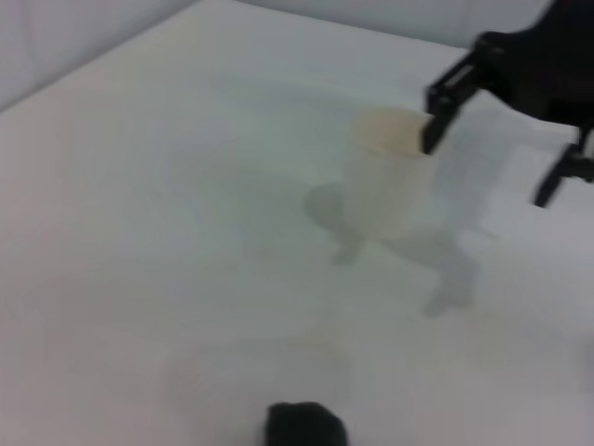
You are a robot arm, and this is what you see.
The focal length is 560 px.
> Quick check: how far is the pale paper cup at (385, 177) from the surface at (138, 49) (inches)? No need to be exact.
16 inches
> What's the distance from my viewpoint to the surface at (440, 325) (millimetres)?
362 millimetres
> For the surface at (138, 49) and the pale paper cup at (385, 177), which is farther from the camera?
the surface at (138, 49)
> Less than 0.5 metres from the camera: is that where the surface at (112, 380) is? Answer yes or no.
yes
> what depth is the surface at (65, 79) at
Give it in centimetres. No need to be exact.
57 centimetres
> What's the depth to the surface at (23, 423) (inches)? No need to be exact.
11 inches
